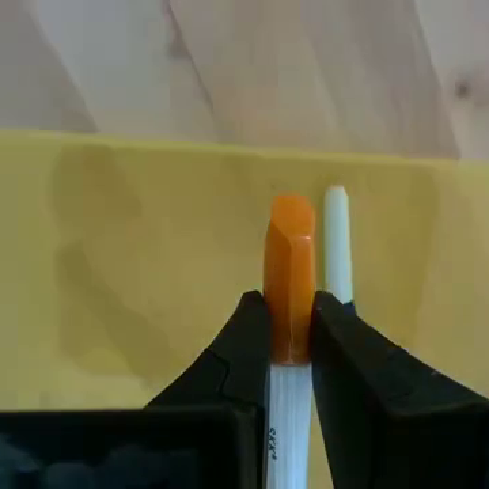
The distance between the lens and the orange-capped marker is 9.2 cm.
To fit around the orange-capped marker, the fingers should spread 1.1 cm.
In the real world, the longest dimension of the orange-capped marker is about 3.6 cm.
